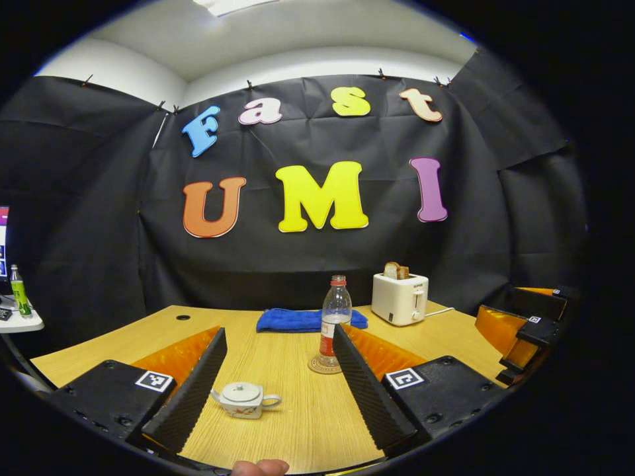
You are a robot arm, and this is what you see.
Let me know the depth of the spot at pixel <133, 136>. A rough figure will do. 70 centimetres
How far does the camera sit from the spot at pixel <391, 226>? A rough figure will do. 76 centimetres
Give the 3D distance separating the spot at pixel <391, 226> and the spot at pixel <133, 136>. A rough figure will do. 141 centimetres
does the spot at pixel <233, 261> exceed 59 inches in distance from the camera no
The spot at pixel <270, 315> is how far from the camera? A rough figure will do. 64 centimetres
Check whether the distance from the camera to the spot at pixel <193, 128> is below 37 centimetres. no
